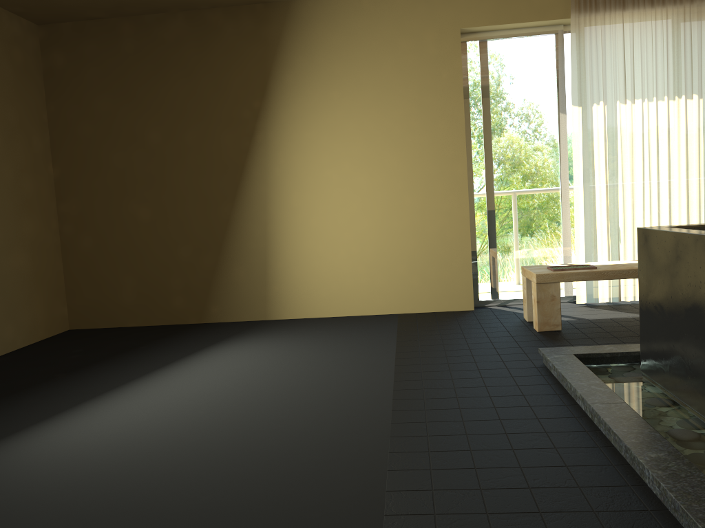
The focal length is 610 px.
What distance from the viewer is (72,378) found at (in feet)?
12.2

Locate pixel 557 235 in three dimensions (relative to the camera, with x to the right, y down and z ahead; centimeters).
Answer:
(174, -16, 518)

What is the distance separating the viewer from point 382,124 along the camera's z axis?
5060mm

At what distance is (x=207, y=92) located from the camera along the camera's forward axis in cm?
517

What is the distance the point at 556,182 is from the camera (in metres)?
5.14

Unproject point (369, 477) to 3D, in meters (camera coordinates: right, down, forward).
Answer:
(0.06, 0.77, 2.11)

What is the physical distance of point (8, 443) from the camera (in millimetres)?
2683

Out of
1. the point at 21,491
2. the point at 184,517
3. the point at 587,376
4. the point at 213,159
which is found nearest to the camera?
the point at 184,517

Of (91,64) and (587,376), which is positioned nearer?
(587,376)

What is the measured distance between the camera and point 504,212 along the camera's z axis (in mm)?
5204

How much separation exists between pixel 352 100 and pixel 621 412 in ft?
11.4

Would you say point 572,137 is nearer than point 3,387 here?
No

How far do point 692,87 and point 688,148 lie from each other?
18.7 inches

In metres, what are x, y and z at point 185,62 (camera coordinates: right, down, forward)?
(-1.41, -1.63, 5.16)

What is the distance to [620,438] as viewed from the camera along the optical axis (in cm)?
210

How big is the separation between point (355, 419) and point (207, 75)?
3552 mm

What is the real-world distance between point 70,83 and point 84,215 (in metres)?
1.14

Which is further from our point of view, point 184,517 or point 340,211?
point 340,211

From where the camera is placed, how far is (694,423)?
2372mm

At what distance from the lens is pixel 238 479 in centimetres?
217

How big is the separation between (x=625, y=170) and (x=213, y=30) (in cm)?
357

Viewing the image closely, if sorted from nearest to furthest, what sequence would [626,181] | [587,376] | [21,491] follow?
[21,491]
[587,376]
[626,181]

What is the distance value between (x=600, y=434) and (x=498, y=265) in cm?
297
